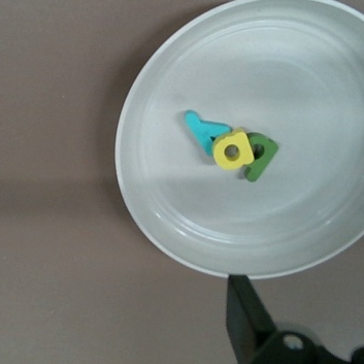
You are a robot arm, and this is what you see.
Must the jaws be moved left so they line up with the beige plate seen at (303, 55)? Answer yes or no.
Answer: no
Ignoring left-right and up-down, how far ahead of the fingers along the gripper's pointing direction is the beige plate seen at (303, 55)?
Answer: 104 mm from the fingertips.
